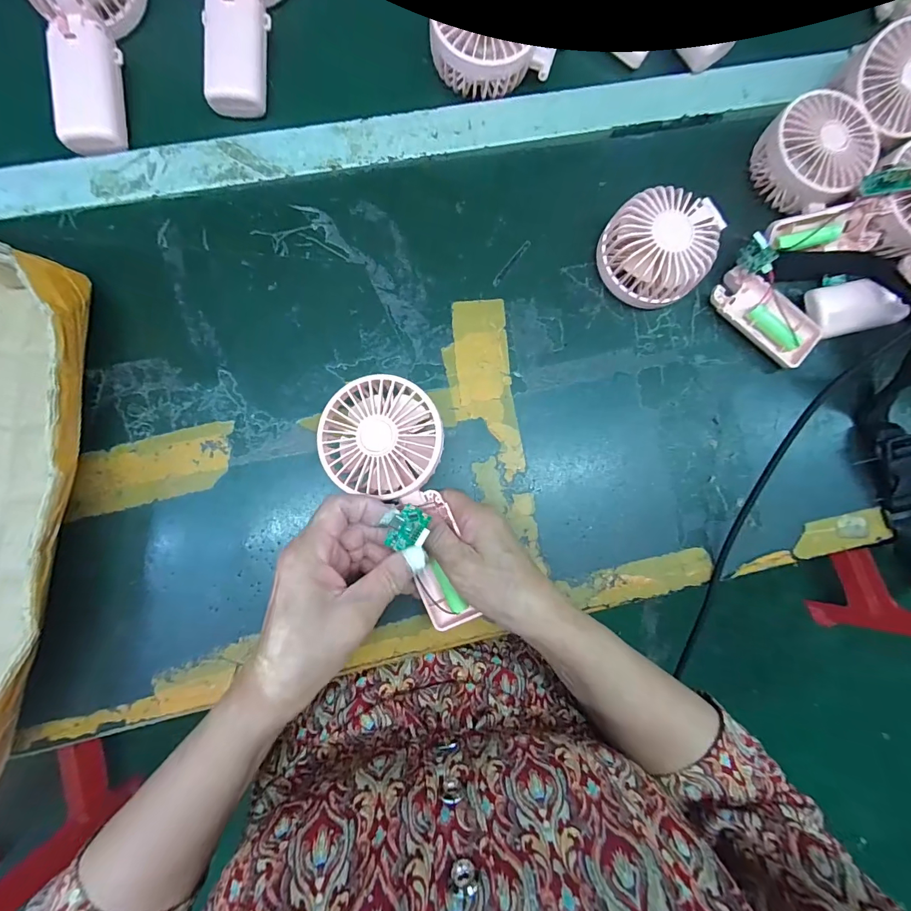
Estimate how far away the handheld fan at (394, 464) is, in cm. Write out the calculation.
Edges: (384, 373), (436, 629)
True span ≈ 17.9 cm
Apparent span = √((436 − 384)² + (629 − 373)²) = 261 px
Focal length ≈ 420 px
Distance = focal length × true span / apparent span = 420 × 17.9 / 261 = 28.8 cm
